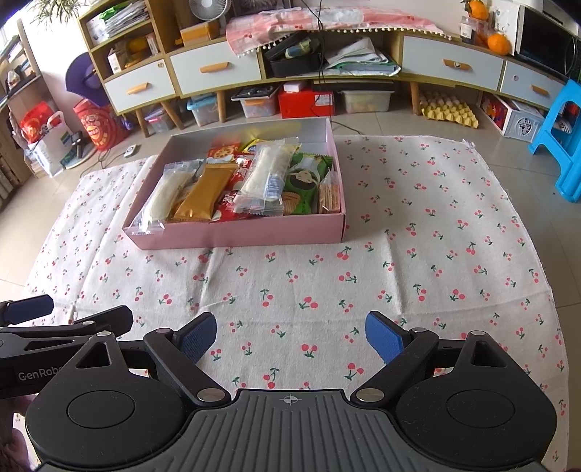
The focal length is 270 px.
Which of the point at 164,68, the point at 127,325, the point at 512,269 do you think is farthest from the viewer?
the point at 164,68

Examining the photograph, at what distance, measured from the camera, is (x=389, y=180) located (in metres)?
0.334

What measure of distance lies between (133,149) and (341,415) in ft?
4.705

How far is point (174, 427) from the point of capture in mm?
43

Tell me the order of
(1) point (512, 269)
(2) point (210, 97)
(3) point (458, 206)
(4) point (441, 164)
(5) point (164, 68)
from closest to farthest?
(1) point (512, 269) < (3) point (458, 206) < (4) point (441, 164) < (5) point (164, 68) < (2) point (210, 97)

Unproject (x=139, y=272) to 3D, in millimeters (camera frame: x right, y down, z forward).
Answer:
(-183, 27, 290)

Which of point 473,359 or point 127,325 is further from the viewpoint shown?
point 127,325

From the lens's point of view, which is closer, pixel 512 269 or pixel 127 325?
pixel 127 325

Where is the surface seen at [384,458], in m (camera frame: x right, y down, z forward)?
(0.017, 0.038, 0.037)

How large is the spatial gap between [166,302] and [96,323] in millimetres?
140

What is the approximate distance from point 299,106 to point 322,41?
302 mm

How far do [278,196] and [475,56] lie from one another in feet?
3.639

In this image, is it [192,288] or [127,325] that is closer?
[127,325]

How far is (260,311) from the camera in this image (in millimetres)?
251

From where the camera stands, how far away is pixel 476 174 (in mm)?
317

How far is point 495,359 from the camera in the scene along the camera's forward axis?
6.3cm

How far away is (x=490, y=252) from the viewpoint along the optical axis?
25.0cm

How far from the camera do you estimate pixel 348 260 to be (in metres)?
0.272

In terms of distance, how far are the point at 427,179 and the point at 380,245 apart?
13.8cm

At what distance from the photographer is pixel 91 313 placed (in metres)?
0.265

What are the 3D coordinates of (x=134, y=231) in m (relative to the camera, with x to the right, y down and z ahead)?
(-0.172, -0.020, 0.261)

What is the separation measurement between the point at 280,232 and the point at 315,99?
92.7 cm

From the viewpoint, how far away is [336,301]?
0.248m
